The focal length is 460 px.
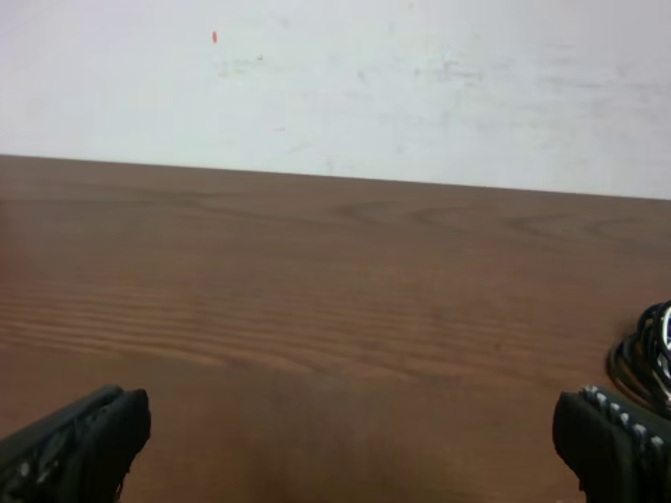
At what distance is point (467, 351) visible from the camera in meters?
0.340

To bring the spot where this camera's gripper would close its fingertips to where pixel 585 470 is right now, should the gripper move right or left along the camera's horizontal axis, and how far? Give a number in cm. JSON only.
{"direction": "right", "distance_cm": 4.3}

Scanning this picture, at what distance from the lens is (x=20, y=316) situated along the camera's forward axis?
0.356 m

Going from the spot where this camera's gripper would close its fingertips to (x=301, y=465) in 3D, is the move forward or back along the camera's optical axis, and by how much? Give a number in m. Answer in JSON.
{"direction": "forward", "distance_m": 0.164}

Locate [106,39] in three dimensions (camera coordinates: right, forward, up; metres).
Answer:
(-0.269, 0.544, 0.250)

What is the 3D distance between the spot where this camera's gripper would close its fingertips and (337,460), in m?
0.188

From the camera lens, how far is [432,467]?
0.260 meters

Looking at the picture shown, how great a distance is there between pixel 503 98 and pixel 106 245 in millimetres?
473

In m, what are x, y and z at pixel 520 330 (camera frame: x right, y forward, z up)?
(0.150, 0.361, -0.064)

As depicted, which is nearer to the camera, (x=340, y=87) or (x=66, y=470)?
(x=66, y=470)

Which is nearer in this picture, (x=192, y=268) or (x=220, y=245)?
(x=192, y=268)

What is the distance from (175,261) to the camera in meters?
0.425

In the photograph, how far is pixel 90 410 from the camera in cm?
8.0

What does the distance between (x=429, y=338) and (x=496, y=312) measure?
0.072 meters

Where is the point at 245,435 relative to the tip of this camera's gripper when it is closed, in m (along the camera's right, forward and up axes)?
(-0.057, 0.179, -0.077)

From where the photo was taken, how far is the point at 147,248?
17.50 inches

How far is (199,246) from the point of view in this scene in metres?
0.450

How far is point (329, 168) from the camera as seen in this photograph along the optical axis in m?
0.606

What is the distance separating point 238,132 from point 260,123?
3.2 cm

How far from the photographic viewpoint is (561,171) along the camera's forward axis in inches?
23.07

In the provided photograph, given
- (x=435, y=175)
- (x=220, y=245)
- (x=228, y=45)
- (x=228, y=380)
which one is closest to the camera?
(x=228, y=380)

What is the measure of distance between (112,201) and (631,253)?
0.574 metres

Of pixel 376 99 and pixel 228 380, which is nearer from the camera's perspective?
pixel 228 380

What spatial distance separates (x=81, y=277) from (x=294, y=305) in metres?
0.189

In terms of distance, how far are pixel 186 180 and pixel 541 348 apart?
44.8 centimetres

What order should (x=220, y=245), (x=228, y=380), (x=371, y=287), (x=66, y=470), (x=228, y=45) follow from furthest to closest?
(x=228, y=45)
(x=220, y=245)
(x=371, y=287)
(x=228, y=380)
(x=66, y=470)

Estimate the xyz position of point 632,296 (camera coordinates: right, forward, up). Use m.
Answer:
(0.275, 0.405, -0.042)
